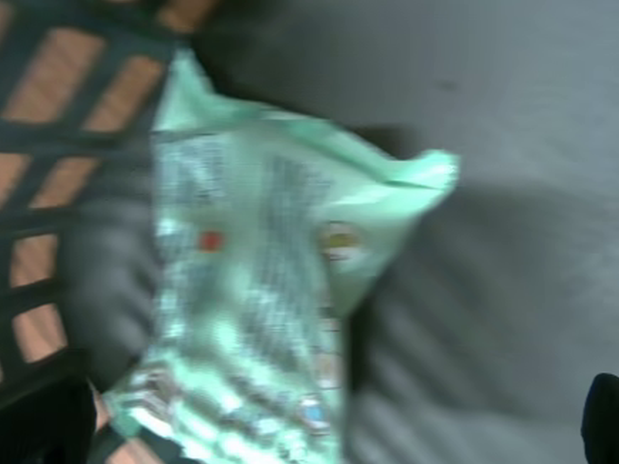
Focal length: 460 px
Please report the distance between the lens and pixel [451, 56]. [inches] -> About 5.0 inches.
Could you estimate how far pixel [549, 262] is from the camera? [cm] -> About 13.0 centimetres.
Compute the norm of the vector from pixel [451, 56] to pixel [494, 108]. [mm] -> About 19 millimetres.
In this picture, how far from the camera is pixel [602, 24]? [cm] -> It's 11.6 centimetres away.
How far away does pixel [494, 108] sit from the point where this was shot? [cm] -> The depth is 12.7 centimetres.
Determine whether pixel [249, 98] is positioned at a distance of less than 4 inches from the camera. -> No
